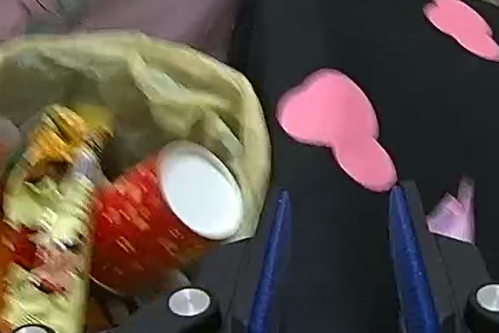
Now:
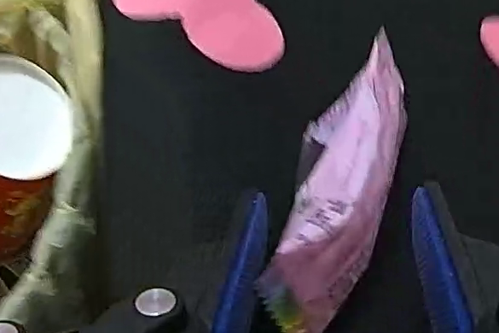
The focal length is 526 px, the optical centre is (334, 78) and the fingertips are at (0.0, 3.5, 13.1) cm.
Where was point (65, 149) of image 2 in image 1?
[237, 222]
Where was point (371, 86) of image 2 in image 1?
[448, 211]
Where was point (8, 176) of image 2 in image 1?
[198, 233]
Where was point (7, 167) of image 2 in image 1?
[198, 227]
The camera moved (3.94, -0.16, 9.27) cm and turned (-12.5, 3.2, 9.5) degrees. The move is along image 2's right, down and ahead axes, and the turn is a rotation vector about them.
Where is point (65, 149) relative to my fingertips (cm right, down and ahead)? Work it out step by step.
In image 1: (237, 222)
Lens distortion: too large to triangulate
Depth by eye ≈ 16.5 cm
Right of the camera ≈ -9.4 cm
Down from the camera ≈ 2.5 cm
Offset = (right, down, depth) − fingertips = (-9.4, 2.5, 16.5) − (0.0, 3.5, 13.1) = (-9.4, -1.0, 3.4) cm
Between the fingers? no
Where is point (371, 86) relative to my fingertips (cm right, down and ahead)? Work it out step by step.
In image 1: (448, 211)
Lens distortion: too large to triangulate
Depth by eye ≈ 16.4 cm
Right of the camera = (x − centre x) × depth / focal length = (371 − 334) × 16.4 / 526 = 1.2 cm
Down from the camera = (y − centre y) × depth / focal length = (86 − 78) × 16.4 / 526 = 0.2 cm
Offset = (right, down, depth) − fingertips = (1.2, 0.2, 16.4) − (0.0, 3.5, 13.1) = (1.2, -3.3, 3.3) cm
Between the fingers? no
